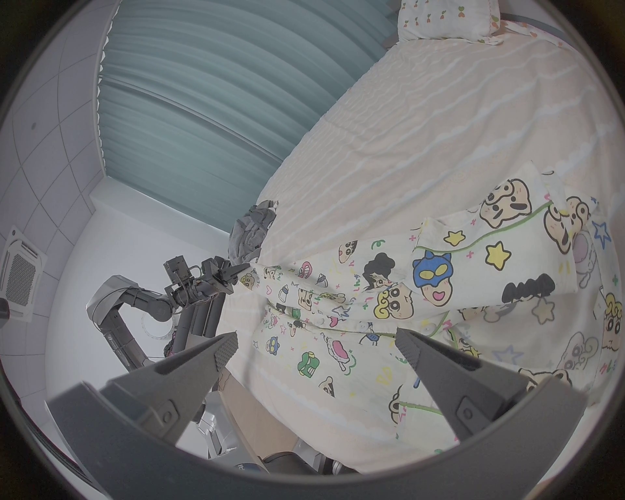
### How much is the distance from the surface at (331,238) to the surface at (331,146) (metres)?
about 0.415 m

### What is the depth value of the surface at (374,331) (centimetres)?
about 19.2 cm

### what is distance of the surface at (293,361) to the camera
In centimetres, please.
about 27.6 cm

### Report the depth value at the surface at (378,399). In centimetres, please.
about 14.2 cm

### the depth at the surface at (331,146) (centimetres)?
about 55.2 cm

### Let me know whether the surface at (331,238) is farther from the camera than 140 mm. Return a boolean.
true

